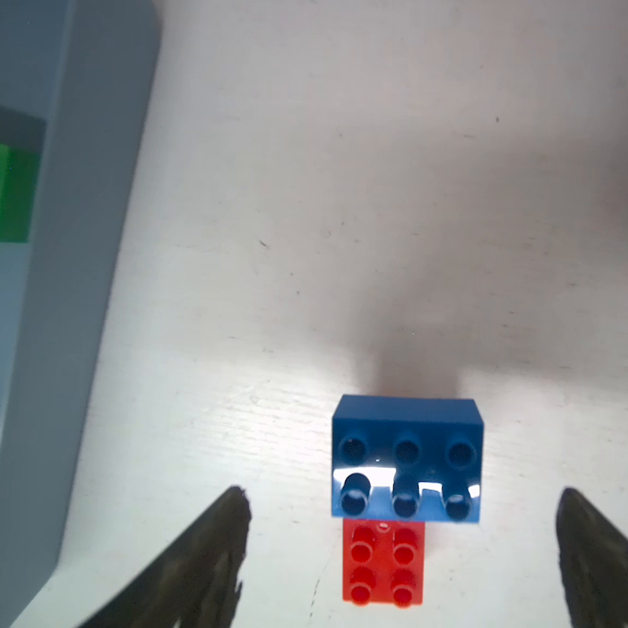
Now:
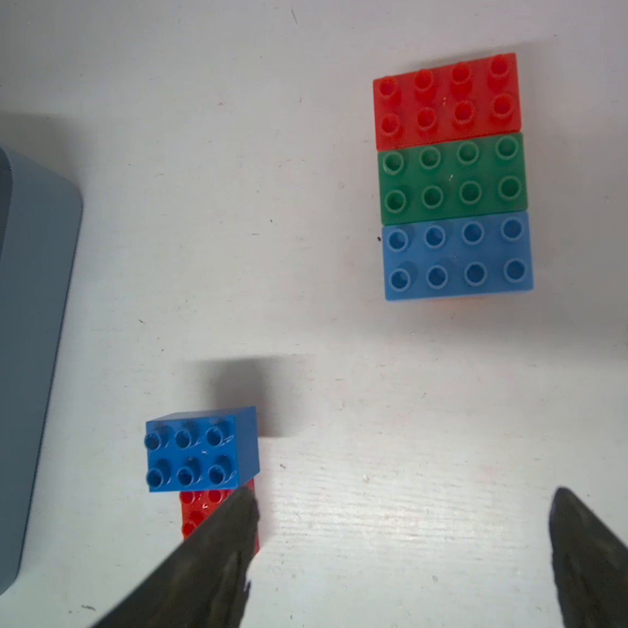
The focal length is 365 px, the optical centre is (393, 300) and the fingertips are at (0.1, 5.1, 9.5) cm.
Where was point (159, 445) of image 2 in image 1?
[364, 455]
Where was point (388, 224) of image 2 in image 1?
out of view
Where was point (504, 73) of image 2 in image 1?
out of view
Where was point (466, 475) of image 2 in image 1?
out of view
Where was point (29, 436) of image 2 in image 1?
[75, 390]
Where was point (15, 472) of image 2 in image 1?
[58, 442]
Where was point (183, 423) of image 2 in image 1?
[413, 429]
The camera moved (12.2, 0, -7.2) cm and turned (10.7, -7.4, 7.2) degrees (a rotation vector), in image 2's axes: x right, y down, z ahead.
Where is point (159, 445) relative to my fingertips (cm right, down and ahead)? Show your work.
In image 1: (364, 455)
Lens distortion: small
With the camera's turn undone = (364, 455) rotated by (-10.7, 7.4, -7.2) degrees = (437, 543)
Shift in x = 437 - 159 = 278 px
Pixels from centre = 437 - 393 = 44 px
Depth = (focal length * move right - pixels from centre * move ahead) / shift = (365 * 12.2 - 44 * (-7.2)) / 278 = (4453 - (-316.8)) / 278 = 4769.8 / 278 = 17.2 cm
Right of the camera ≈ -11.1 cm
Down from the camera ≈ 6.4 cm
From the fingertips = (right, down, depth) - fingertips = (-11.1, 6.4, 17.2) - (0.1, 5.1, 9.5) = (-11.2, 1.3, 7.7) cm
If I closed now, would that point be between the fingertips? no
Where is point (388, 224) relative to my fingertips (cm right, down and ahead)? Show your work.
In image 1: out of view, so can't triangulate
Estimated depth ≈ 16.2 cm
Right of the camera ≈ -0.2 cm
Down from the camera ≈ -3.1 cm
From the fingertips = (right, down, depth) - fingertips = (-0.2, -3.1, 16.2) - (0.1, 5.1, 9.5) = (-0.3, -8.2, 6.7) cm
If I closed now, would that point be between the fingertips? no
